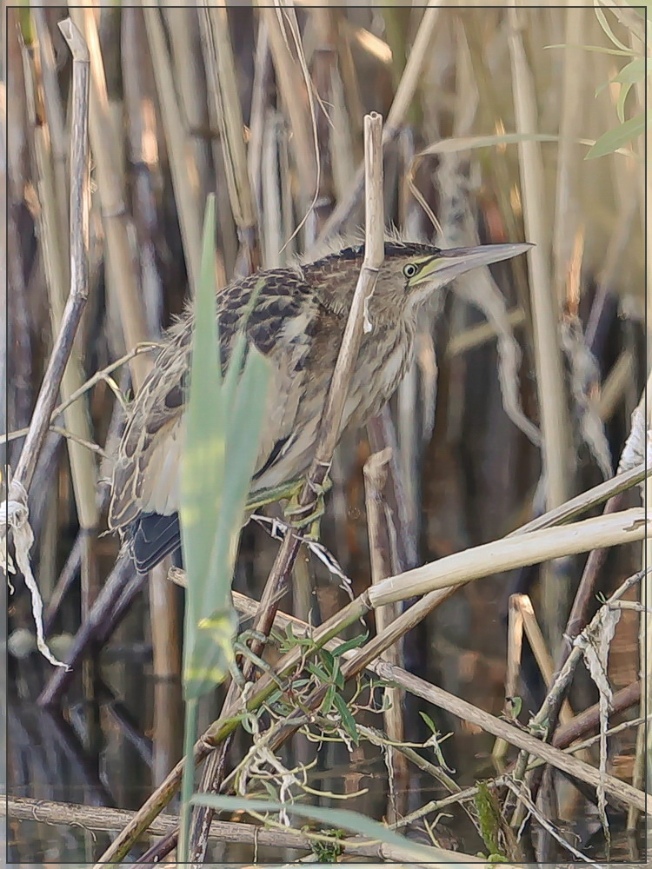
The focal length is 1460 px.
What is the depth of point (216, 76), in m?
0.789
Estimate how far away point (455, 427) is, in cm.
79.6
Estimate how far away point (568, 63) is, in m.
0.790
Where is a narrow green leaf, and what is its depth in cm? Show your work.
Position in the image: (330, 819)
Edges: (197, 793), (476, 864)
Apparent span = sqrt((476 - 197)^2 + (864 - 793)^2) = 288 px
True span ≈ 12.5 cm
Distance from the camera = focal length * true span / apparent span = 1460 * 12.5 / 288 = 63.4 cm
